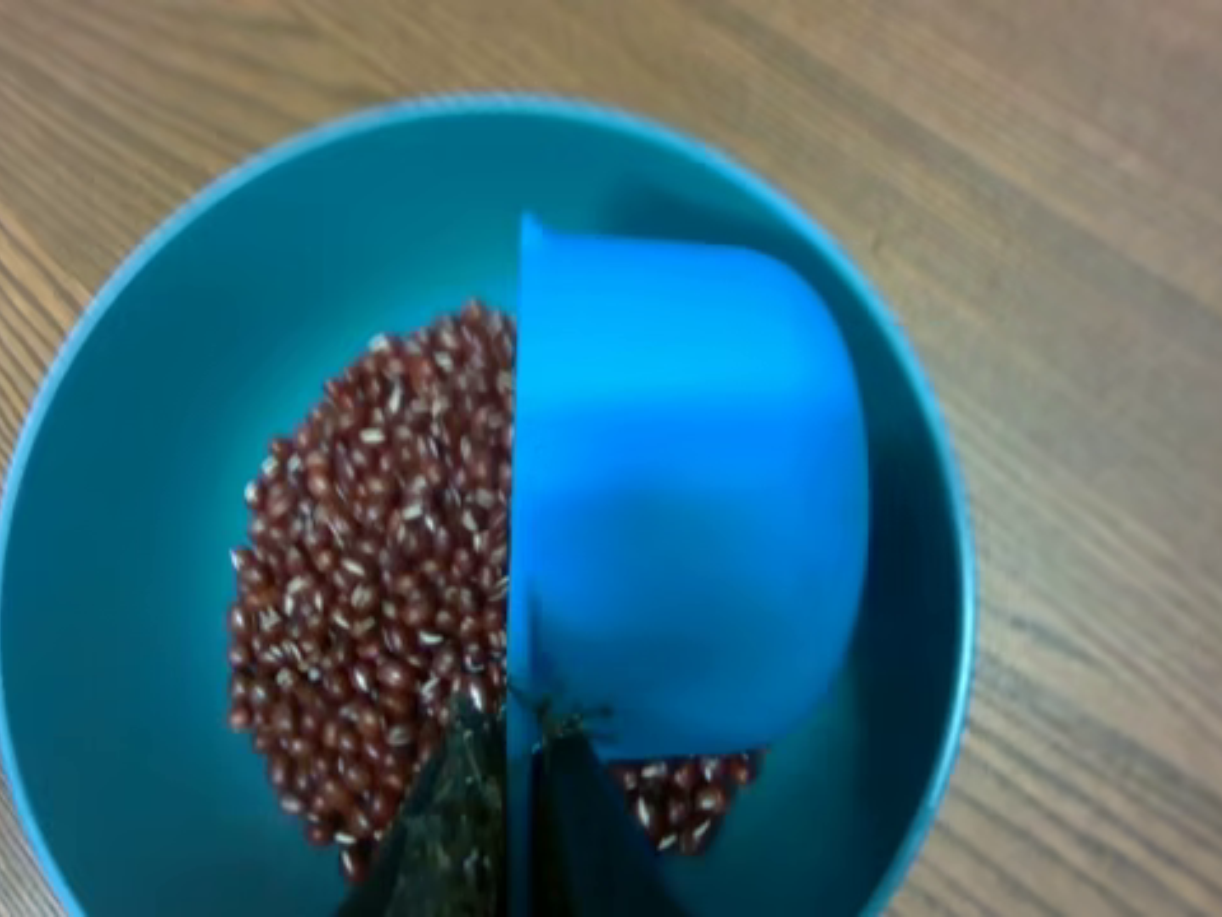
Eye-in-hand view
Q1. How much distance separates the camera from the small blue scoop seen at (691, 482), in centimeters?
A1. ~9.8 cm

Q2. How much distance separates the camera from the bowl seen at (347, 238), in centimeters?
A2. ~17.9 cm

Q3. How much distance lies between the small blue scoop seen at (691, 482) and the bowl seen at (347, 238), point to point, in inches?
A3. ~4.4 in

